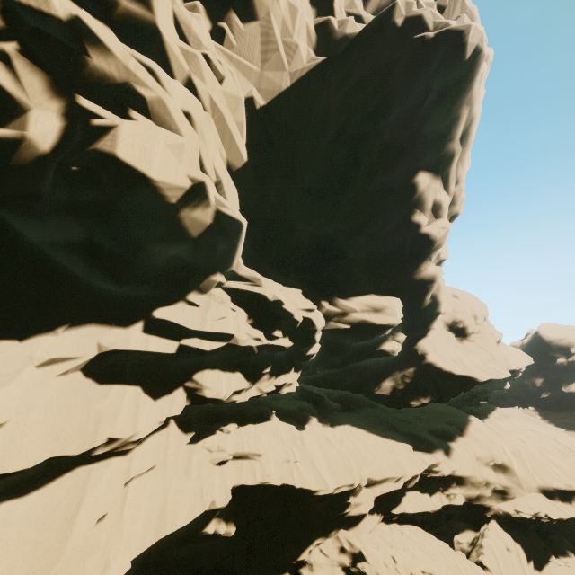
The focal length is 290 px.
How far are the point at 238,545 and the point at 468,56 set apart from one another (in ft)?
104

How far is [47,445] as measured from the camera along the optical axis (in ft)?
22.4

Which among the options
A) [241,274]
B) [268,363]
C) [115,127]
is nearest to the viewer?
[115,127]

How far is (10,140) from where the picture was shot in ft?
20.6

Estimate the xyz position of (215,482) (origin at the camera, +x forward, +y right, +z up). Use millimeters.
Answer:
(11914, -2997, -8098)

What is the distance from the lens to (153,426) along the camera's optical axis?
10086 mm

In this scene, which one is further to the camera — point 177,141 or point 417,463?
point 417,463

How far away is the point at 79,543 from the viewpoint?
22.0 ft

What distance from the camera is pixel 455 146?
23391mm

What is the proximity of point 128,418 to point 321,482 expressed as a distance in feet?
32.5

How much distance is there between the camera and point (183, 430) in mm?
12211

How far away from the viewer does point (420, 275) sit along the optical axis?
2483 centimetres

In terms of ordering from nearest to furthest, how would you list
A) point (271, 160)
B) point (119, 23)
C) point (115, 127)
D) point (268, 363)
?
point (115, 127), point (119, 23), point (268, 363), point (271, 160)

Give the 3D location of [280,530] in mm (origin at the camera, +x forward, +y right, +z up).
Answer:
(14469, -339, -12231)

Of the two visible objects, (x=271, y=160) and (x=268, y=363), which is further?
(x=271, y=160)

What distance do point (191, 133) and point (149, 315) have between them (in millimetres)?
6378

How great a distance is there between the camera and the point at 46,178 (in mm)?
7023

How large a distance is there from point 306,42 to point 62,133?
53.5ft

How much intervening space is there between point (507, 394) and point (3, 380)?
307 feet

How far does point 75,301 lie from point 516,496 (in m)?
30.7

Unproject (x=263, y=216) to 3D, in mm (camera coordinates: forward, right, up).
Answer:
(19438, -1610, 4829)

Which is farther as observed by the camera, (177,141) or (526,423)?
(526,423)

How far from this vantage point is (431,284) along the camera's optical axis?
25125mm
